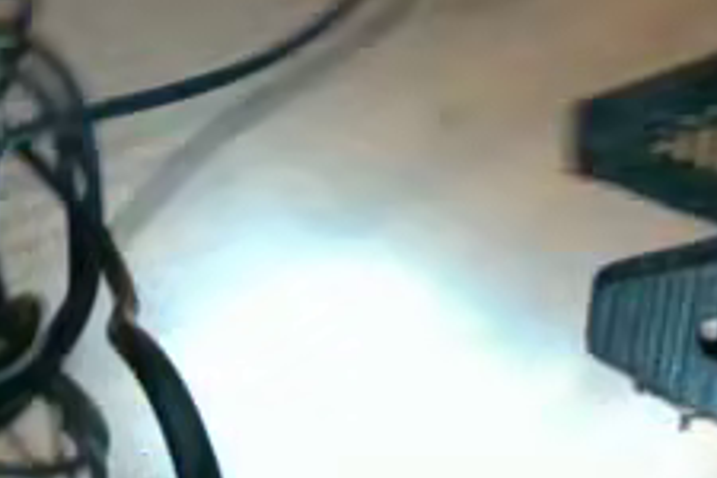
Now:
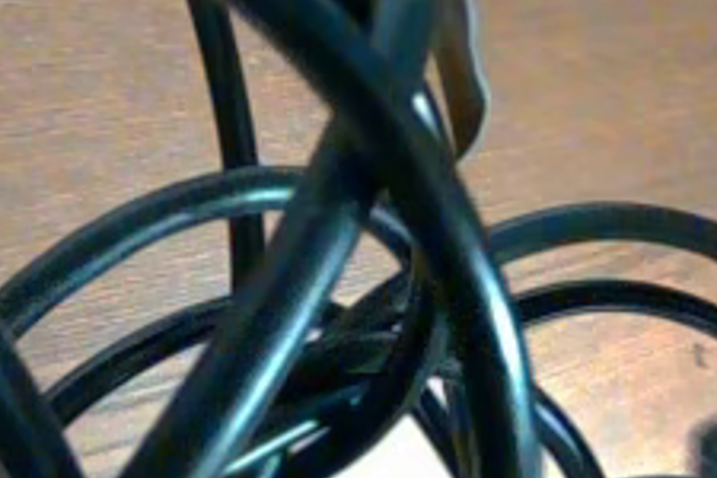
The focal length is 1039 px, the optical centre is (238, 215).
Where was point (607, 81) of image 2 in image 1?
out of view
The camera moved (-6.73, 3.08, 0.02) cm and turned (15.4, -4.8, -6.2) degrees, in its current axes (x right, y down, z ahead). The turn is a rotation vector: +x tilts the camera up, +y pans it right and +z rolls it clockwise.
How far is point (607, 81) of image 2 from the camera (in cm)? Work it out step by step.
Same point in image 1: out of view, so can't triangulate
Depth by eye ≈ 42.5 cm
